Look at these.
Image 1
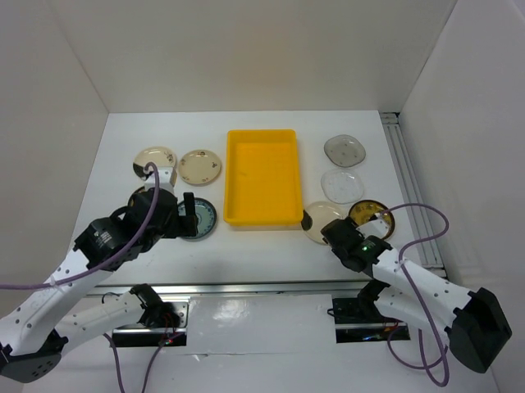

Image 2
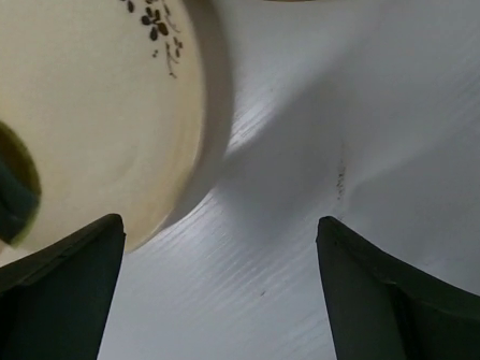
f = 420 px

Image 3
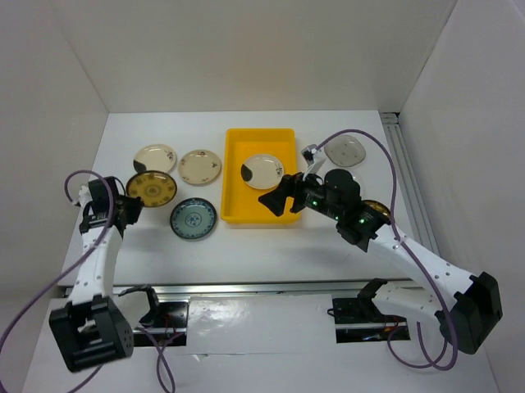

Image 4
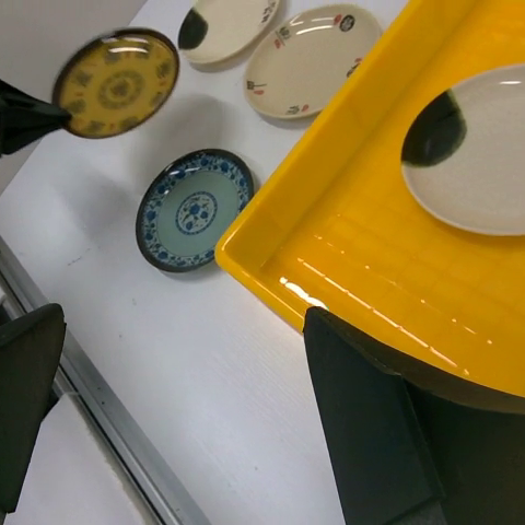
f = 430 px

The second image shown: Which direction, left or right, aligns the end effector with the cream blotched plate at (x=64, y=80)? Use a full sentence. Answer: To bring the tool in line with the cream blotched plate at (x=64, y=80), nudge it left.
